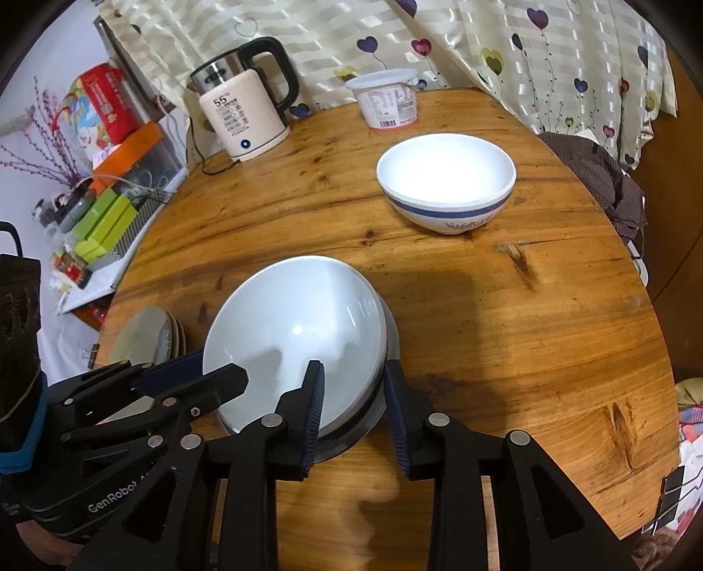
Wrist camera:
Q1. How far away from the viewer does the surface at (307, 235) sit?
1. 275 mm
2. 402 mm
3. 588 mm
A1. 1

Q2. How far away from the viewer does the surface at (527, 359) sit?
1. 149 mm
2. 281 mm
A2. 1

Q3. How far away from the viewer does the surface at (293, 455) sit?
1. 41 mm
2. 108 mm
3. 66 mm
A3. 3

